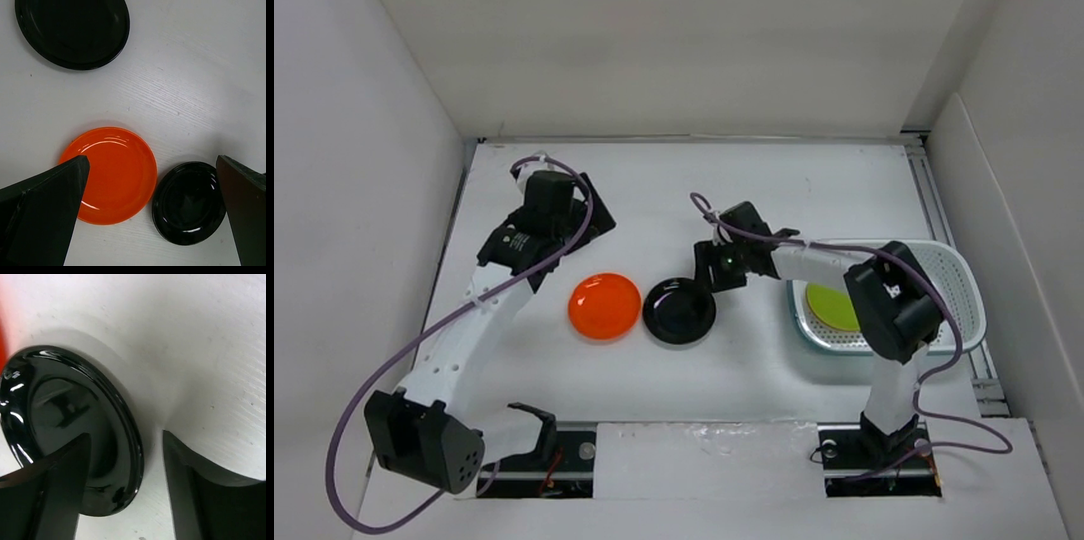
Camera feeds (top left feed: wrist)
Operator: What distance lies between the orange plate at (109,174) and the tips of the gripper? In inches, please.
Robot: 8.3
